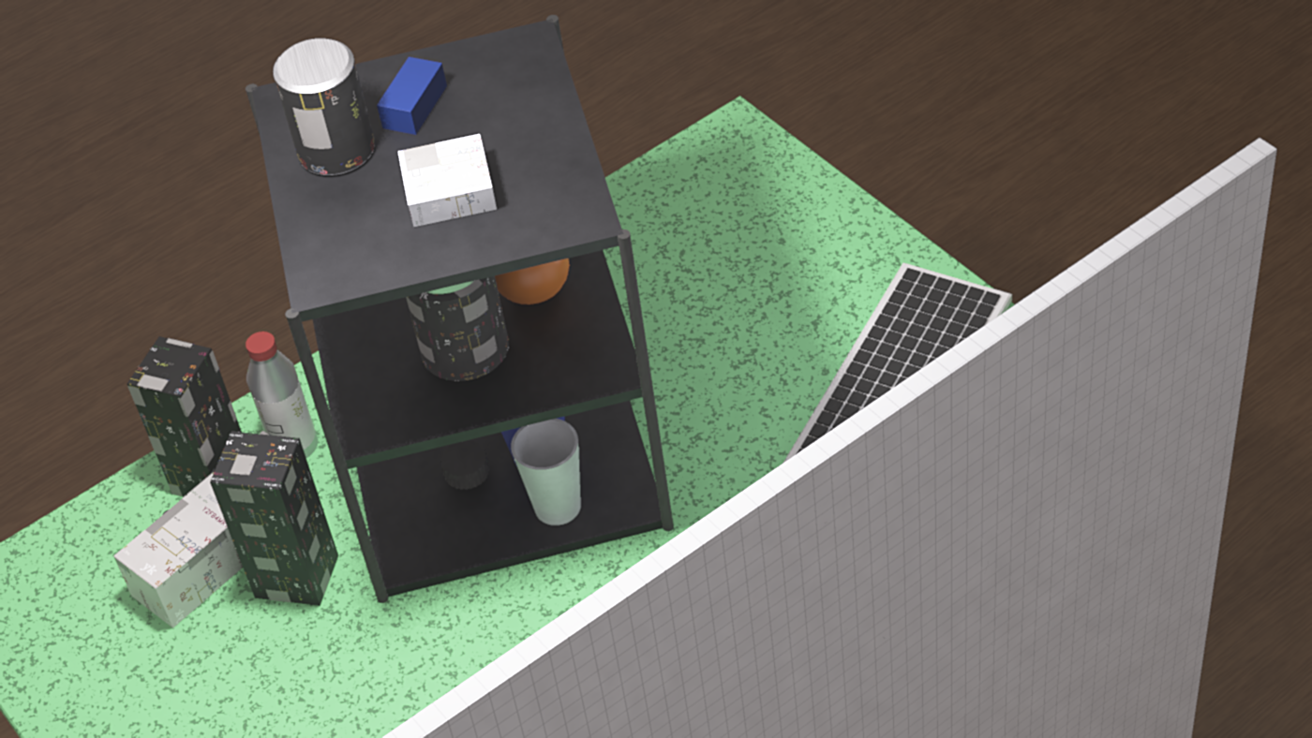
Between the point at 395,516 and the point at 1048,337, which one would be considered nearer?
the point at 1048,337

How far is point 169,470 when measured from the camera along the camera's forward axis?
2.412m

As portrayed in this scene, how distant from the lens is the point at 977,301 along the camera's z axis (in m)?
2.502

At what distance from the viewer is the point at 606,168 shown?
13.450ft

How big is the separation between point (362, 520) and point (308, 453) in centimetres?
25.9

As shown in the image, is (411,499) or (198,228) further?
(198,228)

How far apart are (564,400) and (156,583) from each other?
0.463 meters

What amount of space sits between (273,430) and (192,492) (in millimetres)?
117

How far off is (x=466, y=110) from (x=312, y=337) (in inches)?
70.14

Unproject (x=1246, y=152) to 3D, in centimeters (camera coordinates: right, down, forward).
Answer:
(52.6, -19.3, 201.9)

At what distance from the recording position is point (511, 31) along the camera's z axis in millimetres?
2237

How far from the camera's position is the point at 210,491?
2.353 metres

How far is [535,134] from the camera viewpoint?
2133 mm

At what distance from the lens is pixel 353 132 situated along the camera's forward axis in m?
2.093

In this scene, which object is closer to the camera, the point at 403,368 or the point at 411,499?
the point at 403,368

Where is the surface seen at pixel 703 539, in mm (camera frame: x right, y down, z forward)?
(37, 135, 1791)

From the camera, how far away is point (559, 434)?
232.1 cm

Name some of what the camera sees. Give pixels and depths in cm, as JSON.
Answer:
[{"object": "cup", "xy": [549, 468], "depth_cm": 226.8}, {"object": "block", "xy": [411, 95], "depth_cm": 214.1}]
